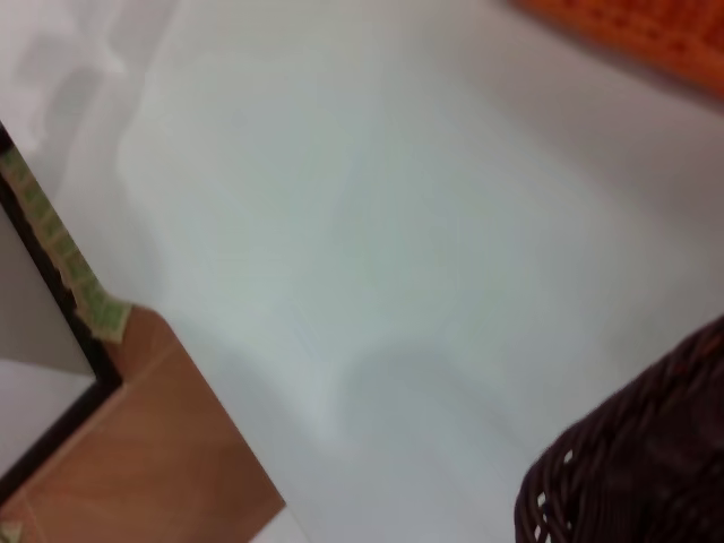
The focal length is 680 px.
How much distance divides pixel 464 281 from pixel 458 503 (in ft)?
0.376

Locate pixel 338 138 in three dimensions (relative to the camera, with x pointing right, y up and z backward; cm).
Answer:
(-2.0, 8.6, -43.6)

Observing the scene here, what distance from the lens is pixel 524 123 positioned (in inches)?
15.26

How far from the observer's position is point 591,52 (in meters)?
0.384

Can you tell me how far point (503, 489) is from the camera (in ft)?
1.093

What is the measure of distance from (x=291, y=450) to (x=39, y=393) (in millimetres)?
1078

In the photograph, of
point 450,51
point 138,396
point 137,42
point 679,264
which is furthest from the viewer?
point 138,396

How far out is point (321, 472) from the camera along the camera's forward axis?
37.2cm

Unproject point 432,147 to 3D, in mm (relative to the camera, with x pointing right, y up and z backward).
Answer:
(37, 75, -407)

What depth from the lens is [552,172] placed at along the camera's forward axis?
1.219 ft

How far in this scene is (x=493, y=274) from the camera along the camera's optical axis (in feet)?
1.205

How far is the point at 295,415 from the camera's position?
38.9cm

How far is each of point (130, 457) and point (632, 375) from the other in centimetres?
120.9

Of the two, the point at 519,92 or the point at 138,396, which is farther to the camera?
the point at 138,396

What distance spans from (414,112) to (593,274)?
14.9 cm

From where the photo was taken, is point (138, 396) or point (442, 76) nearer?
point (442, 76)

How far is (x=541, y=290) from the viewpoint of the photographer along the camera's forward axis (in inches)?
13.96

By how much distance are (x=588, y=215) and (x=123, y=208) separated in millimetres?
319

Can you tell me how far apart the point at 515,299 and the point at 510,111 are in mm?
112

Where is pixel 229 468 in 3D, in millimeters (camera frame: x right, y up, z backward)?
(-255, -355, -1247)

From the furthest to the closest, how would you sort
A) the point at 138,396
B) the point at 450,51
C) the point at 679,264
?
the point at 138,396, the point at 450,51, the point at 679,264

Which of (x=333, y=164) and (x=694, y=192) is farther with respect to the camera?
(x=333, y=164)

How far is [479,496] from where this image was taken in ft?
1.105
